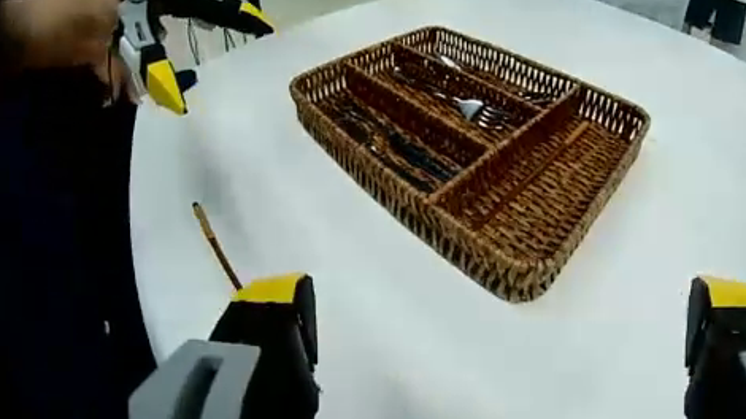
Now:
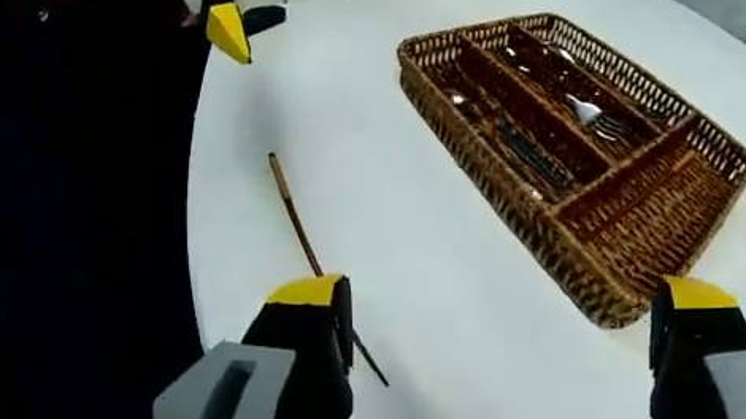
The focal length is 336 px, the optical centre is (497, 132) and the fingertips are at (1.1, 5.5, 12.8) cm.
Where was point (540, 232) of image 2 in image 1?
[427, 222]
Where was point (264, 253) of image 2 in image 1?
[198, 286]
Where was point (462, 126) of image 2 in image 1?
[347, 142]
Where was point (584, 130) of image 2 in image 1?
[466, 124]
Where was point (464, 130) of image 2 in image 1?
[348, 146]
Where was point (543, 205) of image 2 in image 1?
[421, 195]
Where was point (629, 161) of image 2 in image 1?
[507, 141]
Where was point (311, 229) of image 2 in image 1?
[235, 260]
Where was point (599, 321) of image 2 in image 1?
[506, 296]
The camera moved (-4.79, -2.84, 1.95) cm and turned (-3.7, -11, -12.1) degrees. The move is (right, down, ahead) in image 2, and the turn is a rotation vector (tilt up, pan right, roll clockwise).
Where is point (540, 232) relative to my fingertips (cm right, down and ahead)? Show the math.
Same point in image 1: (427, 222)
Lens distortion: too large to triangulate
Depth ≈ 23.2 cm
Right of the camera ≈ 3.0 cm
Down from the camera ≈ 7.2 cm
From the fingertips = (right, down, depth) - fingertips = (3.0, 7.2, 23.2) - (1.1, 5.5, 12.8) = (1.9, 1.7, 10.4) cm
If I closed now, would that point be between the fingertips? no
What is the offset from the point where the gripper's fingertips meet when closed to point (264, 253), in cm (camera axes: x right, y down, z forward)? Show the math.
Same point in image 1: (198, 286)
Lens distortion: too large to triangulate
Depth ≈ 20.8 cm
Right of the camera ≈ -18.8 cm
Down from the camera ≈ 9.7 cm
From the fingertips = (right, down, depth) - fingertips = (-18.8, 9.7, 20.8) - (1.1, 5.5, 12.8) = (-19.9, 4.2, 8.0) cm
If I closed now, would that point be between the fingertips? no
